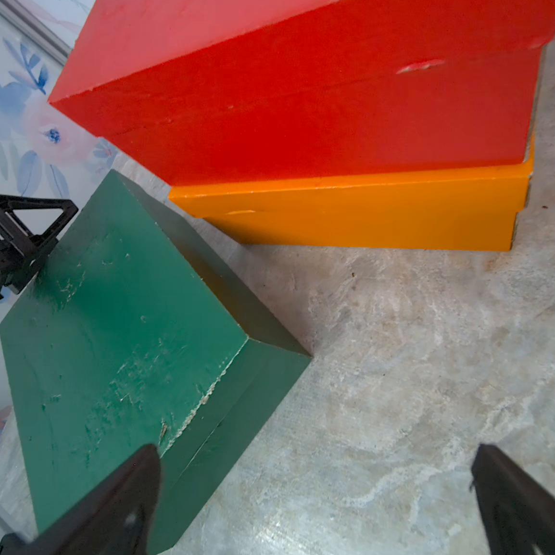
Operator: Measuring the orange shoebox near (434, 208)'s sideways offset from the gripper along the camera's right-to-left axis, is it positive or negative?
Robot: Negative.
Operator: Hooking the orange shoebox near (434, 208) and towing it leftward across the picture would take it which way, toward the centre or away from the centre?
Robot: Toward the centre.
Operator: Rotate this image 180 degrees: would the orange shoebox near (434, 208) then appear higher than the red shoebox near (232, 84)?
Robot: Yes.
